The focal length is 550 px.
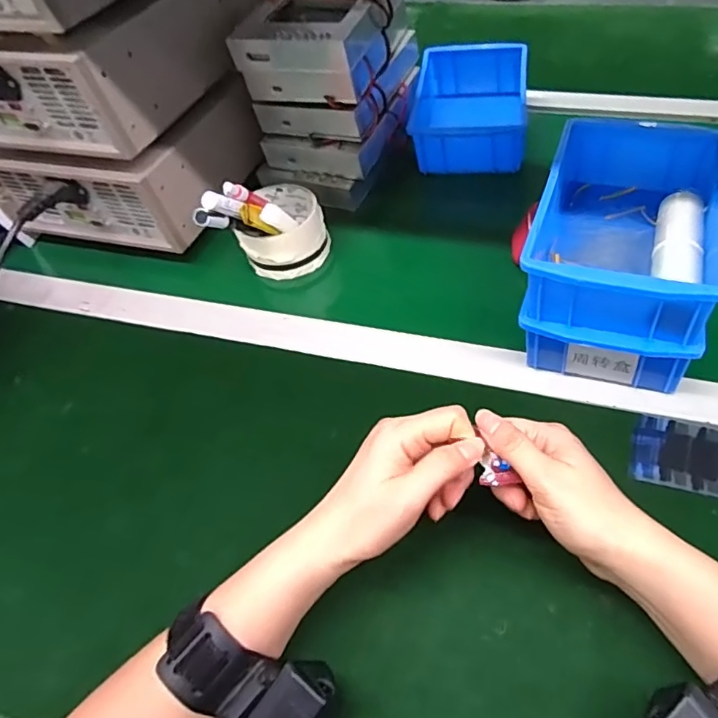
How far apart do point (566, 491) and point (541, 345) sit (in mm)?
160

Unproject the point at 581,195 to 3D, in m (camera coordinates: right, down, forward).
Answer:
(0.206, -0.151, 0.469)

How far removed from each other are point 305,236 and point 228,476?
0.24 metres

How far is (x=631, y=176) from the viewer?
45.8 centimetres

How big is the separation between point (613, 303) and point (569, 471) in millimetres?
130

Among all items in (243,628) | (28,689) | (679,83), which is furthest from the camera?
(679,83)

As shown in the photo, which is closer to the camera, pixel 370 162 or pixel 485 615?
pixel 485 615

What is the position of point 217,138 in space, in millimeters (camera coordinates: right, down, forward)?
(-144, -240, 621)

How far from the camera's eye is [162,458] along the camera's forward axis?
0.49 meters

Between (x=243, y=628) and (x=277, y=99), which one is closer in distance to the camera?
(x=243, y=628)

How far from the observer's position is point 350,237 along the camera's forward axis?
71.1 centimetres

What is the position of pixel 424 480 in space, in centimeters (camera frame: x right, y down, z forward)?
(4.0, 6.8, 31.0)

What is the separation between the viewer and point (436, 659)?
0.34 metres

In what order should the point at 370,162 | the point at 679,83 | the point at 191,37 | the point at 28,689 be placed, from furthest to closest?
1. the point at 679,83
2. the point at 370,162
3. the point at 191,37
4. the point at 28,689

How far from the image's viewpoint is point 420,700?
0.33m

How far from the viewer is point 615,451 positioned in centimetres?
39.2

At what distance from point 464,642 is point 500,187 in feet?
1.85

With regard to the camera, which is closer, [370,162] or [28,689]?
[28,689]

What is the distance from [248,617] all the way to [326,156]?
18.78 inches

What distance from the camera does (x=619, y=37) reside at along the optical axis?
786 mm

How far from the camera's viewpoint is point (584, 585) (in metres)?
0.34

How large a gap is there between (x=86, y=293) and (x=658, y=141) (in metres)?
0.57

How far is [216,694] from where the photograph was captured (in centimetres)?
31.3
